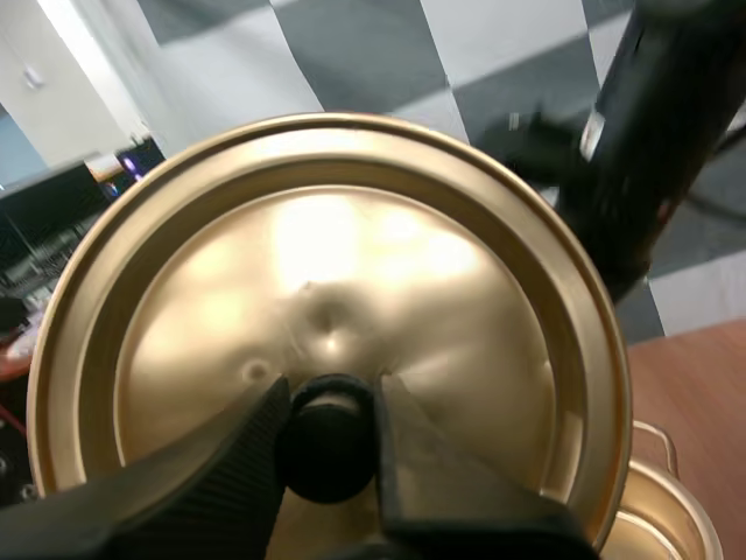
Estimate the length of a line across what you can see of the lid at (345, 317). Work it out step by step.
Physical size ≈ 17.7 cm
Opposite edges: (57, 289), (622, 344)
Size in pixels = √((622 - 57)² + (344 - 289)²) = 568 px
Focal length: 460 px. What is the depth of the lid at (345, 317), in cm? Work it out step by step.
Depth = focal length × physical size / size in pixels = 460 × 17.7 / 568 = 14.3 cm
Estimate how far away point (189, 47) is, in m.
0.539
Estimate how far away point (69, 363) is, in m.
0.140
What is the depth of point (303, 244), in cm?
14.8
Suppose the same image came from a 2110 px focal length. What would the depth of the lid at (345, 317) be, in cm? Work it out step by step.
Depth = focal length × physical size / size in pixels = 2110 × 17.7 / 568 = 65.8 cm
